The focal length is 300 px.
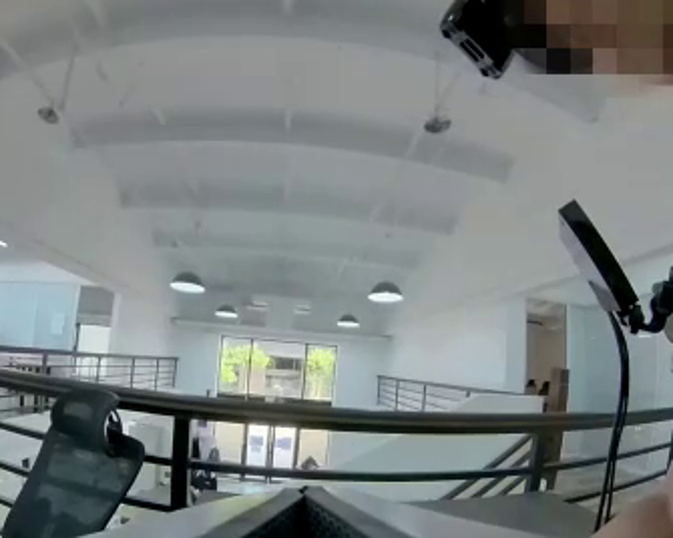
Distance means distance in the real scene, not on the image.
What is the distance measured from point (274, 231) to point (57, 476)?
18.140ft

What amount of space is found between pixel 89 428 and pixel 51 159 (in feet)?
13.896

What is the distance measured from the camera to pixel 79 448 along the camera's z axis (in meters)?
0.607

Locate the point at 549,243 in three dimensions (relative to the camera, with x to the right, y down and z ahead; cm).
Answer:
(240.3, -37.2, 320.1)

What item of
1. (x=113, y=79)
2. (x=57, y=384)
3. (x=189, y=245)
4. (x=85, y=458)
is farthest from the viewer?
(x=189, y=245)

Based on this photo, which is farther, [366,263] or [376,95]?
[366,263]

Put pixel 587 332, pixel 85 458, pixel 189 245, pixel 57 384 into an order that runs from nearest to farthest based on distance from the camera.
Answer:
pixel 85 458
pixel 57 384
pixel 587 332
pixel 189 245

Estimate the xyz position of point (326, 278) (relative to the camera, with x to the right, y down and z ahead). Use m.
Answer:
(-0.232, 0.205, 7.207)

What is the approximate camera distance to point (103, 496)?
0.492 meters

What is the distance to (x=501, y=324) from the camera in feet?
13.363

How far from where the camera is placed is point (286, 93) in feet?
10.346

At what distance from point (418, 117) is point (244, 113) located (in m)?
1.959

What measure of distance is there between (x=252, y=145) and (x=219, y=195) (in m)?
1.544

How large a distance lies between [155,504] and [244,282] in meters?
6.432

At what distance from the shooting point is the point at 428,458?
7.683 feet

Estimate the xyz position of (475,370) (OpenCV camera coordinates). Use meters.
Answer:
(2.243, 1.534, 4.495)

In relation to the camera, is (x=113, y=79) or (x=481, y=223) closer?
(x=113, y=79)

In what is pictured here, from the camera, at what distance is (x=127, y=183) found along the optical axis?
441.8cm

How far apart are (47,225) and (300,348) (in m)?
5.556

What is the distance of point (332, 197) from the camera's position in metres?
5.045

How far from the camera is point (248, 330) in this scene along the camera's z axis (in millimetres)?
6755

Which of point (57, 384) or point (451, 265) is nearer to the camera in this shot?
point (57, 384)

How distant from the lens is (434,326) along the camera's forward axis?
5.951 meters
